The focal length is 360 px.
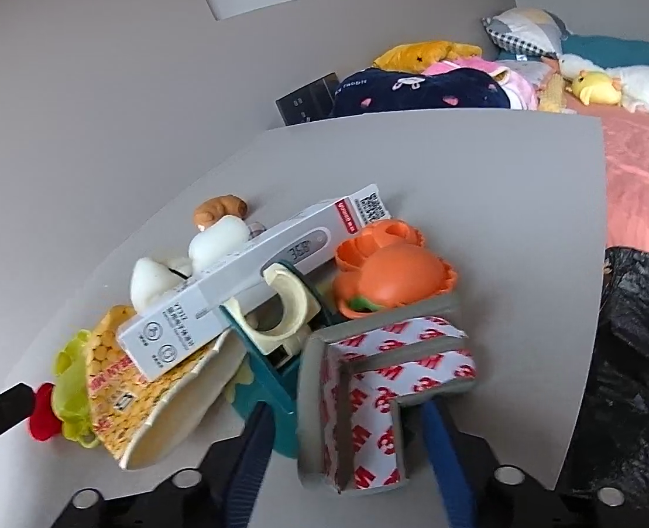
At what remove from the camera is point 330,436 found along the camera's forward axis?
10.2cm

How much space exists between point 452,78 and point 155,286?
0.53 meters

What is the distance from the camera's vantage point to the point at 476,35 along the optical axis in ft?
4.07

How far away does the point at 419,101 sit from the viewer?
0.49 metres

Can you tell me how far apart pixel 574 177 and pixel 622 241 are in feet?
1.78

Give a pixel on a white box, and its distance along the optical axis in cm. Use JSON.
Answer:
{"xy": [254, 281], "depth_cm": 17.3}

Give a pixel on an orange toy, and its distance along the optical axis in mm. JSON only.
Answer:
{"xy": [391, 272], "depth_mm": 144}

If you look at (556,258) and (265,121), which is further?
(265,121)

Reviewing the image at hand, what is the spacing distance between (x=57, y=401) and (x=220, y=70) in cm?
50.5

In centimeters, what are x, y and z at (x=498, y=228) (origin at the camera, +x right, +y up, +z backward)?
(9.7, 2.2, -18.5)

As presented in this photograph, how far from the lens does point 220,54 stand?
19.15 inches

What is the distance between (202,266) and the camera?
189mm

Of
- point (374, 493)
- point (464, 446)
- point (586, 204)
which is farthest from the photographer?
point (586, 204)

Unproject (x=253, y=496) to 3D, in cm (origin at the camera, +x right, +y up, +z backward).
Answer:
(-2.1, -6.1, -8.1)

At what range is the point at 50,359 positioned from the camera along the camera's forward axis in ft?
0.92

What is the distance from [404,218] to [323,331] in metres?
0.12

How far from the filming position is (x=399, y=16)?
0.81 metres

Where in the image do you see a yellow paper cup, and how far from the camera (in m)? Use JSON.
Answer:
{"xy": [160, 392], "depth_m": 0.141}

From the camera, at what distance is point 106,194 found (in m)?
0.41

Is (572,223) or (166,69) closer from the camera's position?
(572,223)
